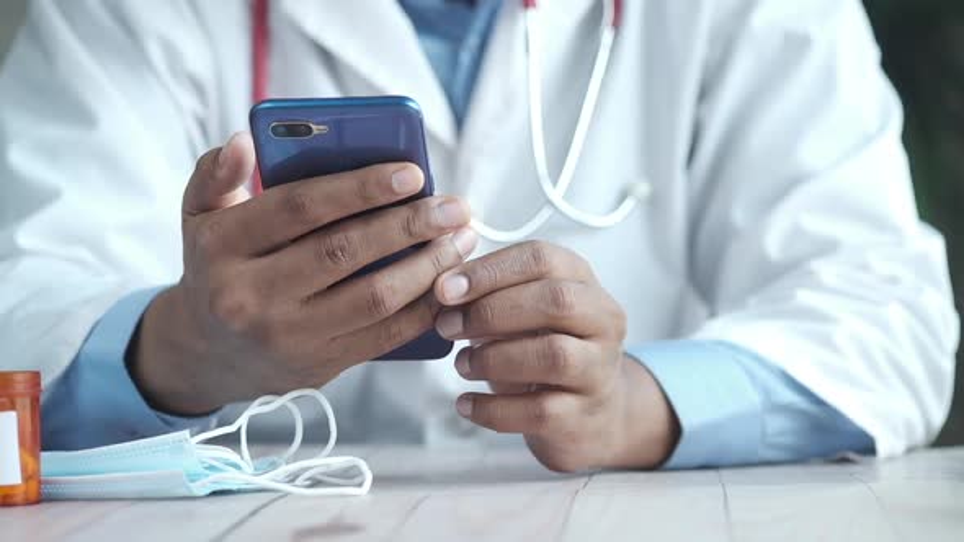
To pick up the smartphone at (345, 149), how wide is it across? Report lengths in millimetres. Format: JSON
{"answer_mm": 71}
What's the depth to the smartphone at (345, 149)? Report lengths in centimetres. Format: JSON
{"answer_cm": 84.5}
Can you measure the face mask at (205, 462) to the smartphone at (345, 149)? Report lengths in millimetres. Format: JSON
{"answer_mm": 149}
